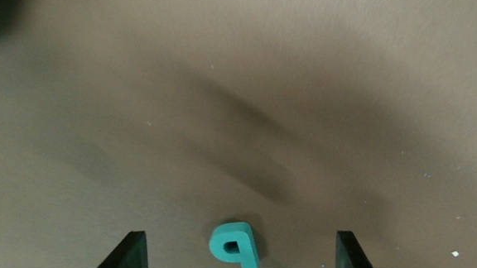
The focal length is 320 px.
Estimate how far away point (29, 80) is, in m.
0.174
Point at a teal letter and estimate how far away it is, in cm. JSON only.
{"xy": [231, 245], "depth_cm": 19.1}
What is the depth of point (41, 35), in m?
0.164
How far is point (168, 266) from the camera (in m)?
0.204
